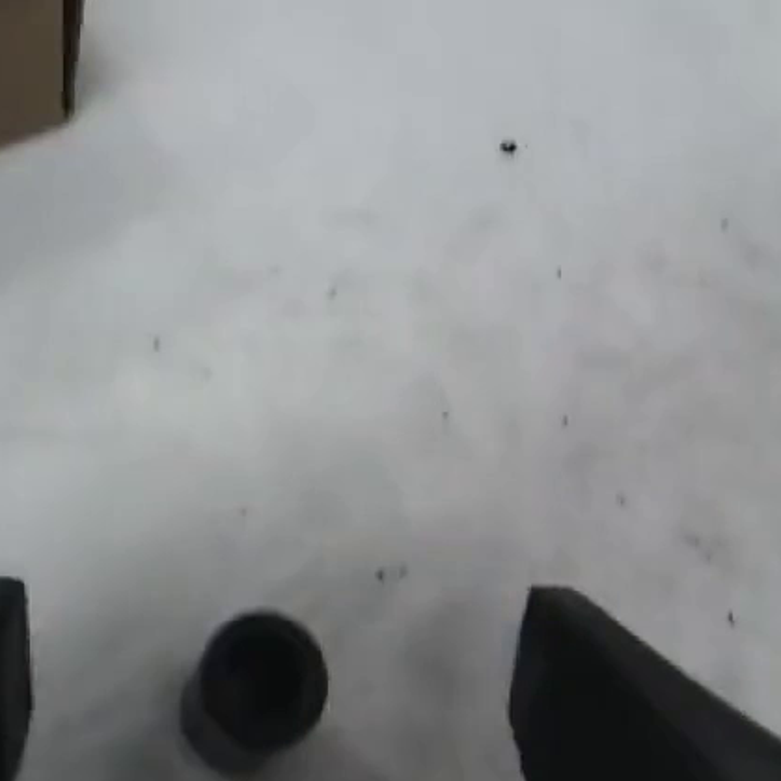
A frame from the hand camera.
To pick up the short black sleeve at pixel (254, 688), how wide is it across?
1.7 cm.
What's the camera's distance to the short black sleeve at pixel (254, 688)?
12.4 cm.
